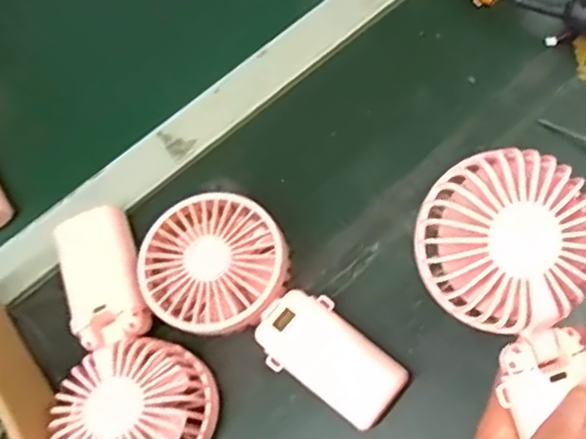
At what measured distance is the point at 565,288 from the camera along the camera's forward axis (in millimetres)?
262

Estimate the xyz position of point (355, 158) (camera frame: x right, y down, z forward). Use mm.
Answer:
(49, -44, 458)

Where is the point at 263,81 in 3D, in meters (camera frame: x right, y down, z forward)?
(-0.016, -0.104, 0.499)

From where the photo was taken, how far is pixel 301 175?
465 mm

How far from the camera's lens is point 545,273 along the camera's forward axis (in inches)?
10.37

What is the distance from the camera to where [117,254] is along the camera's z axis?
45.0 centimetres

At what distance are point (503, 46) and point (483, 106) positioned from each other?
0.189 feet

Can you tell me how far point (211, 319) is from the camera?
1.309ft

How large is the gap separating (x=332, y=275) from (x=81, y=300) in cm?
15.8

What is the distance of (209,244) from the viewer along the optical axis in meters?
0.409

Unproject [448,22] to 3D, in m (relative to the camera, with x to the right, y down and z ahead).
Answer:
(0.123, -0.154, 0.476)

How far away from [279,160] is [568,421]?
288 mm

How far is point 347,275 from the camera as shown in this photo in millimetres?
427

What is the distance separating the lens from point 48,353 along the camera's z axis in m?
0.462

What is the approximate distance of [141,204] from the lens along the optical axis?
484 millimetres

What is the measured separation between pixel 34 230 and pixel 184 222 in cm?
13.7
